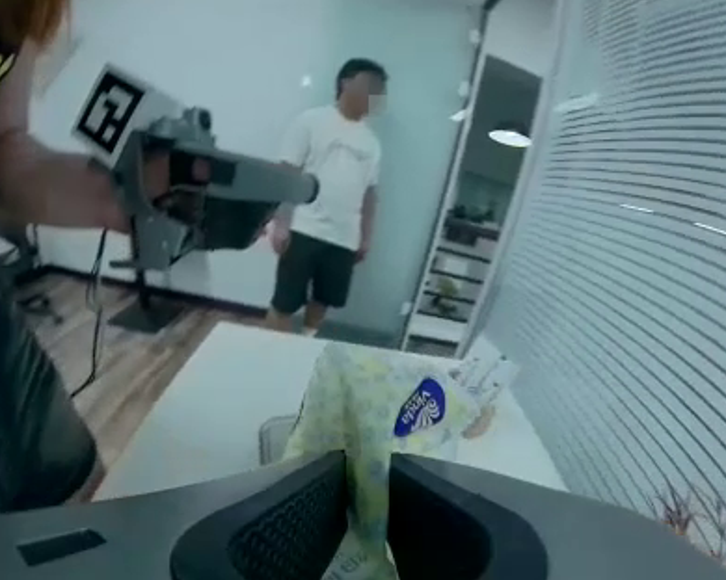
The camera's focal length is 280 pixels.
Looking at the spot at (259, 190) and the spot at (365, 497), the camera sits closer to the spot at (365, 497).
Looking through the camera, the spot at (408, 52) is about one hundred thirty-three centimetres away.
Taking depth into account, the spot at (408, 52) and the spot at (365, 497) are one hundred ninety centimetres apart.
